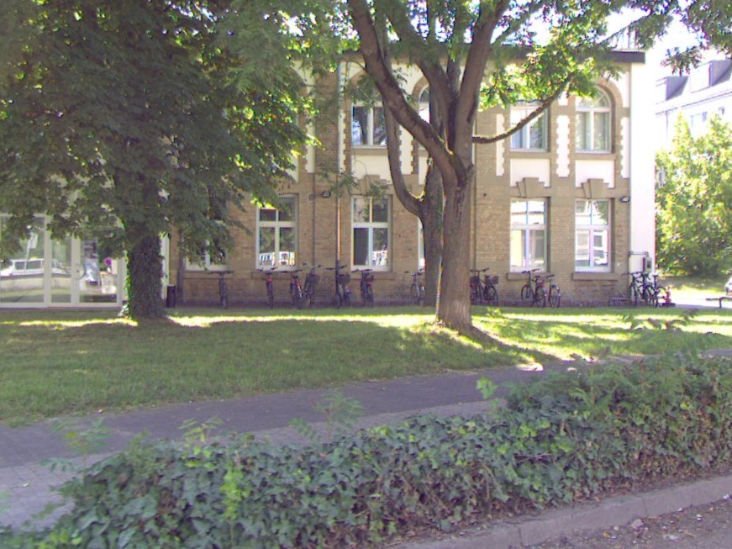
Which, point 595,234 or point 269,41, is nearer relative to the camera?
point 269,41

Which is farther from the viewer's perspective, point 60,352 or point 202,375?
point 60,352

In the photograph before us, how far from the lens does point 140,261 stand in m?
16.9

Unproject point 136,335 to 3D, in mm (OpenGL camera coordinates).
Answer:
(-3439, -867, -12189)

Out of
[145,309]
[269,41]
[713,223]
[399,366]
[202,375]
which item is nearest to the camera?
[269,41]

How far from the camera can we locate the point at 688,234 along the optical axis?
130 ft

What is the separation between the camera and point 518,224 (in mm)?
26906

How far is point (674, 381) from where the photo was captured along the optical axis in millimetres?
5398

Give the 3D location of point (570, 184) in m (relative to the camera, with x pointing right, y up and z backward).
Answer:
(6.37, 2.72, -26.41)

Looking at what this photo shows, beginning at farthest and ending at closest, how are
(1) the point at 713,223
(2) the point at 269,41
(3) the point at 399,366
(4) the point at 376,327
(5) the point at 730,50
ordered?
(1) the point at 713,223, (4) the point at 376,327, (3) the point at 399,366, (5) the point at 730,50, (2) the point at 269,41

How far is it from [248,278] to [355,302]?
546cm

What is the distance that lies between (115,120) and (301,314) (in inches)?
221

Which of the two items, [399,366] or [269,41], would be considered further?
[399,366]

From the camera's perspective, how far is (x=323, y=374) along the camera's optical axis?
8.87 meters

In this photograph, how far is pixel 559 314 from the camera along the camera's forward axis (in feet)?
54.5

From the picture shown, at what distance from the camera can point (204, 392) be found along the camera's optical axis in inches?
305

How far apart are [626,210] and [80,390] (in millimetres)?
22198

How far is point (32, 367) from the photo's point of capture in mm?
8831

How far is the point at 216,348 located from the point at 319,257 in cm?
1462

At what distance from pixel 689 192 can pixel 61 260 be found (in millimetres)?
31130

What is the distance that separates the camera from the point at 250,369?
8.84 m

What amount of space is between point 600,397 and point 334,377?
159 inches

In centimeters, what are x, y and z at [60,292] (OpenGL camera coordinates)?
(-897, -52, -2377)
